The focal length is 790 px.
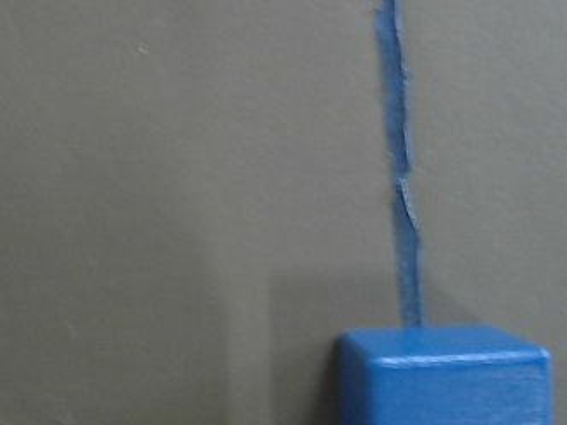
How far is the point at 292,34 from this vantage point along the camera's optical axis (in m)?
0.259

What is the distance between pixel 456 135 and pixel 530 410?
0.094 m

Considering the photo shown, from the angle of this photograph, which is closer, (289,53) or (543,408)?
(543,408)

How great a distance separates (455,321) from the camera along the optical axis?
26.5 centimetres

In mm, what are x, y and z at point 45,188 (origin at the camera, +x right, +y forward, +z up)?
(-76, 252, 8)

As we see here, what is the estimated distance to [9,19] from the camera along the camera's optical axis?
251 mm

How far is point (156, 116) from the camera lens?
0.838ft

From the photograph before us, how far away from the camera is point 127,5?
0.835ft

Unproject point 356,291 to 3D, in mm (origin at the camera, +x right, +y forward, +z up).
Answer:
(24, 262, -26)

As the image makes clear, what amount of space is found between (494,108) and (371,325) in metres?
0.083

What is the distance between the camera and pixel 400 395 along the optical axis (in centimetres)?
21.1

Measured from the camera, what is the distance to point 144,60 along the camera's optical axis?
255 millimetres

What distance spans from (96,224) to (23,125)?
0.128ft

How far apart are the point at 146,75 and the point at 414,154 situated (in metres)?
0.091

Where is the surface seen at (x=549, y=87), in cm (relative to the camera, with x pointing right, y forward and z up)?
(8.9, 26.8, 4.2)

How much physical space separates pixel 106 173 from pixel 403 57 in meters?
0.104

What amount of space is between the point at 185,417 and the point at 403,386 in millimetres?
80

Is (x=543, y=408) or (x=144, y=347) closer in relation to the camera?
(x=543, y=408)

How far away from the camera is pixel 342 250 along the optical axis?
26.1 centimetres

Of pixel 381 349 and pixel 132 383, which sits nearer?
pixel 381 349

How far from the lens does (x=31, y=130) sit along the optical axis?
252mm
